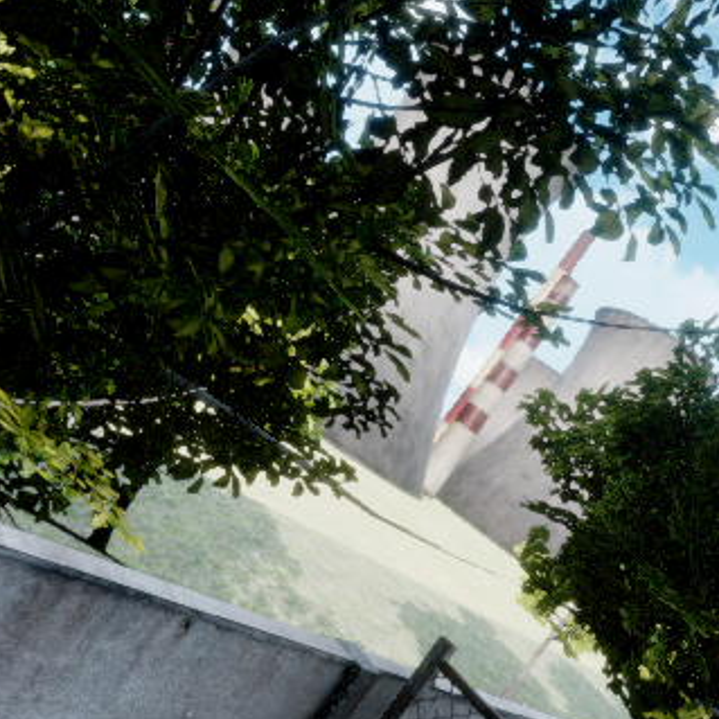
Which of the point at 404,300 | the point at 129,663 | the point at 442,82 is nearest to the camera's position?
the point at 129,663

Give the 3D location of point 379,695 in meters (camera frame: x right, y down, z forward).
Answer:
(0.11, 1.68, 3.40)

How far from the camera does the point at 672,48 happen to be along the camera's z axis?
11.0ft

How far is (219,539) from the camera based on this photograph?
59.2 feet

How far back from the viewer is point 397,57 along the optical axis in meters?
5.05

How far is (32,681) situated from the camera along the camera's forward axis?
243 cm

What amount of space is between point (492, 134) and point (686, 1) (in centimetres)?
167

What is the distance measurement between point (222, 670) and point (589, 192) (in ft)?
10.9

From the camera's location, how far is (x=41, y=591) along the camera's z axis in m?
2.35

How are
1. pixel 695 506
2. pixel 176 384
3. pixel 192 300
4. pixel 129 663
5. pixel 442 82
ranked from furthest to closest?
pixel 695 506 > pixel 176 384 > pixel 192 300 > pixel 442 82 > pixel 129 663

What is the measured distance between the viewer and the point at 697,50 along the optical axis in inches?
133

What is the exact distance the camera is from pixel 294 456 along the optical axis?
461 centimetres

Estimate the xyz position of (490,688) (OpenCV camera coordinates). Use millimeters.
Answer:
(4113, 10351, 21056)

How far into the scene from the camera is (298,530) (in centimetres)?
2495

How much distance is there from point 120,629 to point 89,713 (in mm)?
360

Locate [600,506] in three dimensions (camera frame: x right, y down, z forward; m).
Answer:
(4.13, 2.53, 11.68)

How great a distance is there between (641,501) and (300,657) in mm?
9740

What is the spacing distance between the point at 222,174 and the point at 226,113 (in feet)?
3.69

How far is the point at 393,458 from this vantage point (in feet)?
255

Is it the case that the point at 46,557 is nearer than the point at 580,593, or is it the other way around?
the point at 46,557

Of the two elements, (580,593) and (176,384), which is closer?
(176,384)

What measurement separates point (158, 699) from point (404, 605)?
23.2 metres

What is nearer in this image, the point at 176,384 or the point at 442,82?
the point at 442,82
